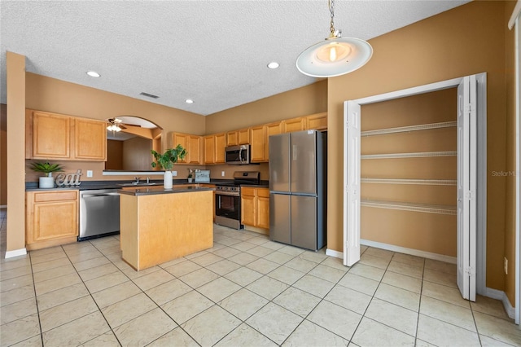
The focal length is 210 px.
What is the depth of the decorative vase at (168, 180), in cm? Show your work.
Edges: (168, 170), (167, 189)
True size ≈ 27.6 cm
Size in pixels = √((168 - 167)² + (189 - 170)²) = 19 px
Depth = focal length · true size / size in pixels = 210 · 27.6 / 19 = 305.1 cm
